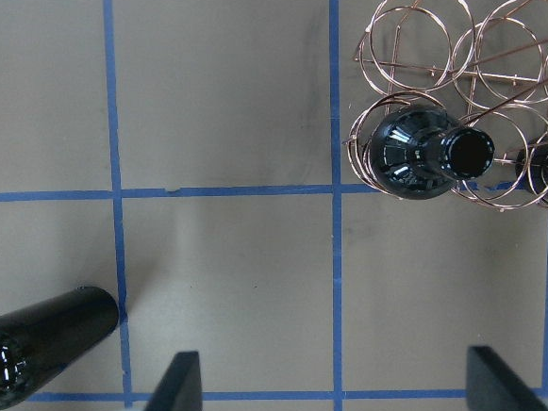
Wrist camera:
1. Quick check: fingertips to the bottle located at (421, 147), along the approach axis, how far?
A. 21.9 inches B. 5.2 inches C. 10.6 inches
B
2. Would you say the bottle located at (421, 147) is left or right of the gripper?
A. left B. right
B
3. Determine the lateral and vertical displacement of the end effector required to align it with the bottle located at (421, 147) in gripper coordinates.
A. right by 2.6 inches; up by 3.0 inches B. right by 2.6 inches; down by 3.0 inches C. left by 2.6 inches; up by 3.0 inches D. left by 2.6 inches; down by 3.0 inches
A
